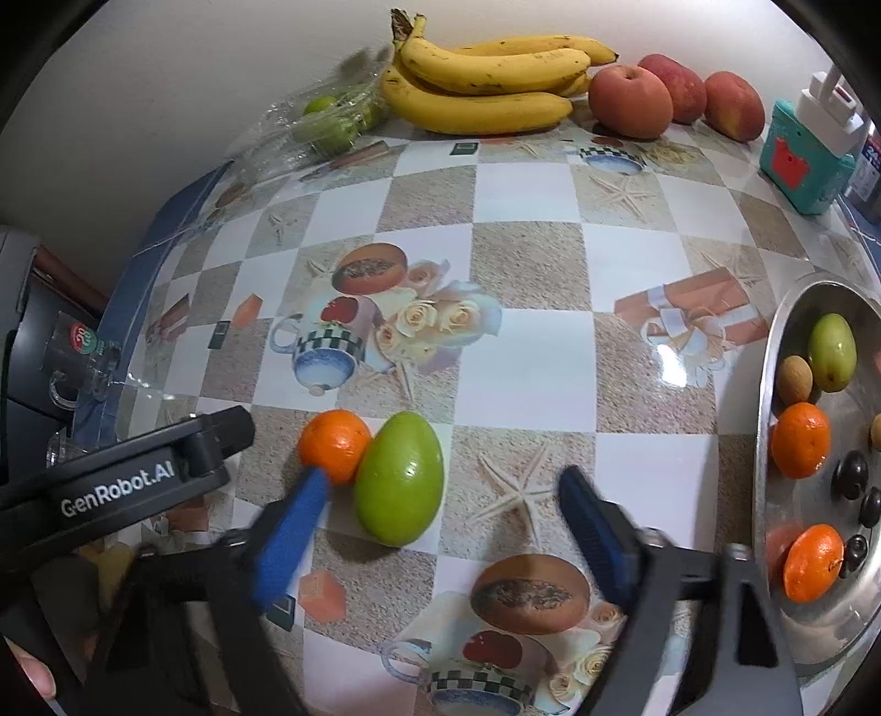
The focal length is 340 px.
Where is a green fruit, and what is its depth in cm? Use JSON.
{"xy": [399, 483], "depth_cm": 12.0}
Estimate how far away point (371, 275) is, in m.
0.198
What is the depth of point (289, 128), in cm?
23.2
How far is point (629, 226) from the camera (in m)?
0.164
